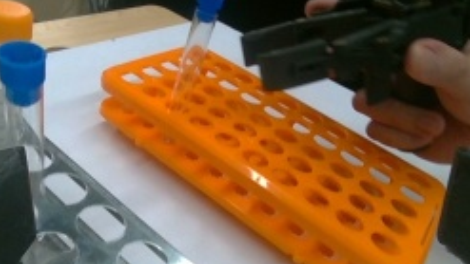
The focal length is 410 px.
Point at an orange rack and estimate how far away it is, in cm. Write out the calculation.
Pixel: (328, 196)
Endpoints: (105, 72), (423, 257)
Size in the image = √((423 - 105)² + (257 - 72)²) = 368 px
Actual size ≈ 23.9 cm
Depth = focal length × actual size / size in the image = 410 × 23.9 / 368 = 26.6 cm
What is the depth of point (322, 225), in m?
0.233
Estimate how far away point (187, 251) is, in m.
0.255
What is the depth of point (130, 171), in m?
0.299
